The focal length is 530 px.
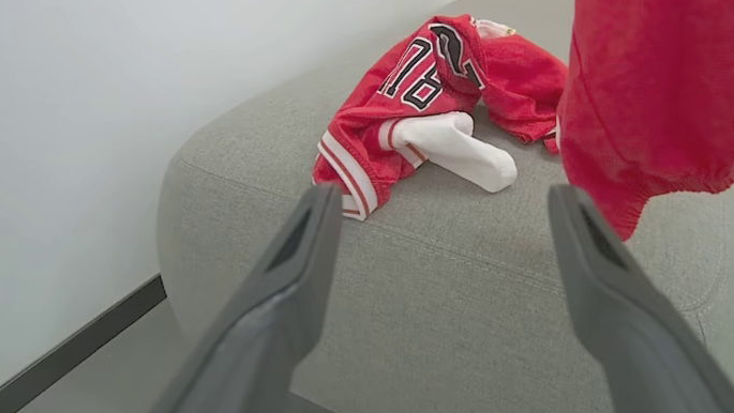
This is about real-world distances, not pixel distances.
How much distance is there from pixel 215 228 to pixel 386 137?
0.197 m

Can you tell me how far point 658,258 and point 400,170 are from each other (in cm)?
21.6

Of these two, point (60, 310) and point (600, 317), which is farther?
point (60, 310)

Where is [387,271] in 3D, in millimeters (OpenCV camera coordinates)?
(18, 53, 432)

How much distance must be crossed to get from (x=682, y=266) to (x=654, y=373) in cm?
36.5

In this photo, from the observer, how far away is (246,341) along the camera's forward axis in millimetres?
76

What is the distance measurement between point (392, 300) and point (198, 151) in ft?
0.851

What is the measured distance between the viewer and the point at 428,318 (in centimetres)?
41.9

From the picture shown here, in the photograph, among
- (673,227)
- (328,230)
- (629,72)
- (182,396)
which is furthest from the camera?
(673,227)

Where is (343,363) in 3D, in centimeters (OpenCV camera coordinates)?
(-1.9, 14.2, 49.4)

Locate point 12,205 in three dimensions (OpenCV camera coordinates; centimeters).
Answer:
(-39.4, -0.2, 64.9)

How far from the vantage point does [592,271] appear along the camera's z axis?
7.3 centimetres

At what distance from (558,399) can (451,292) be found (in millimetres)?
112

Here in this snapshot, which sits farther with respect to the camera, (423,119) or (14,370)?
(14,370)

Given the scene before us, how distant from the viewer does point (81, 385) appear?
76.4cm

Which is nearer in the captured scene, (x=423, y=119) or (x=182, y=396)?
(x=182, y=396)

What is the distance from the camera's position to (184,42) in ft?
2.468

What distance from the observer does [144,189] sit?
789mm

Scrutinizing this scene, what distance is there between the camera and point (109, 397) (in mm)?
746

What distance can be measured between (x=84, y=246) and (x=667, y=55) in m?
0.741

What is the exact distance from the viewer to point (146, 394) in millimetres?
740

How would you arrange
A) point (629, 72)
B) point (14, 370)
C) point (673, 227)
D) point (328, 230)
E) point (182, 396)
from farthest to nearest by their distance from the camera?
point (14, 370) > point (673, 227) > point (629, 72) > point (328, 230) > point (182, 396)

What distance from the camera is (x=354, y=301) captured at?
45.5cm
